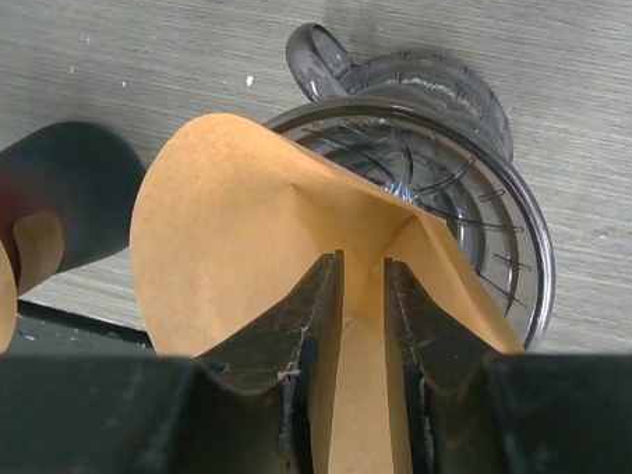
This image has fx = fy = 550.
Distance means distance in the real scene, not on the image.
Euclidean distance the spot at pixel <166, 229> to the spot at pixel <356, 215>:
4.8 cm
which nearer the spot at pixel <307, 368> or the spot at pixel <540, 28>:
the spot at pixel <307, 368>
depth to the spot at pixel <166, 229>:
14.2 cm
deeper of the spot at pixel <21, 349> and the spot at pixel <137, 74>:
the spot at pixel <21, 349>
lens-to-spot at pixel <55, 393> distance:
3.5 cm
